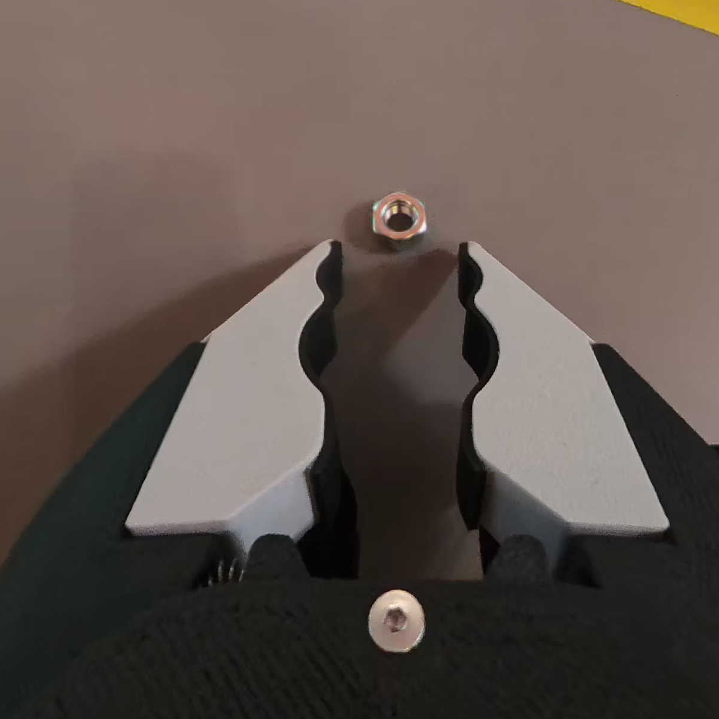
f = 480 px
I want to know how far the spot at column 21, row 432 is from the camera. 15.1 centimetres
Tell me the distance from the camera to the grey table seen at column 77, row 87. 16.8 centimetres
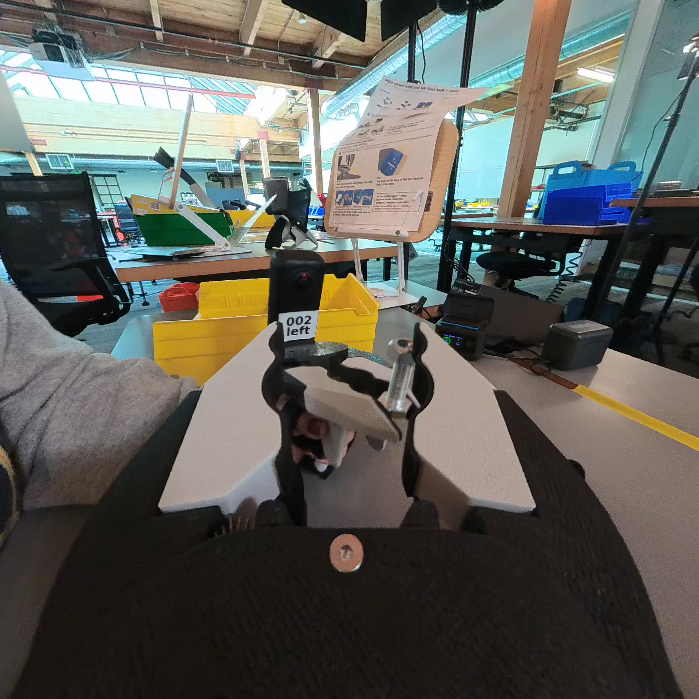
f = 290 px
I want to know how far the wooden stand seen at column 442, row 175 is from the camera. 59.1 centimetres
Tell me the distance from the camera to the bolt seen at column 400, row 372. 14.4 centimetres
